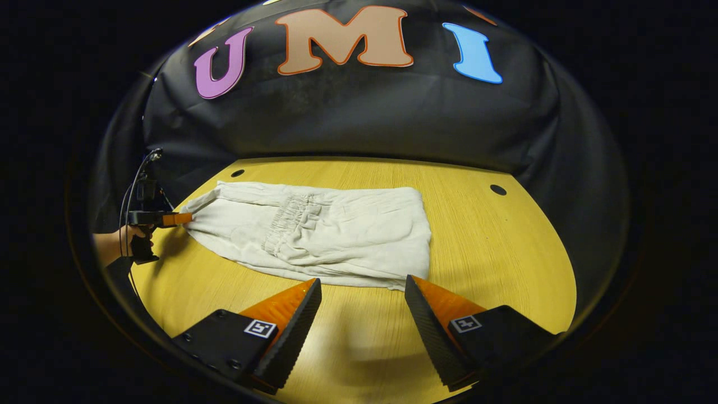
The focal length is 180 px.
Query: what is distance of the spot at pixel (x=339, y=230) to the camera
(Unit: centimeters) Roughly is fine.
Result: 30 centimeters.
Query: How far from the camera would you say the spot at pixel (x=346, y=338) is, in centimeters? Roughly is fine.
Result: 16 centimeters.
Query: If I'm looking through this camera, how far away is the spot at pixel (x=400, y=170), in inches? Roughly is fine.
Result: 20 inches.
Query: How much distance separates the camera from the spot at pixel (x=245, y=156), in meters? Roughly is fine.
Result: 0.59 meters.
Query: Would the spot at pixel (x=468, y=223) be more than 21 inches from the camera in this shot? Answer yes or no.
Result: No.
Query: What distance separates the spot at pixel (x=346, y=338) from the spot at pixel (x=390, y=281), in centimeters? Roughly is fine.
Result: 10 centimeters.
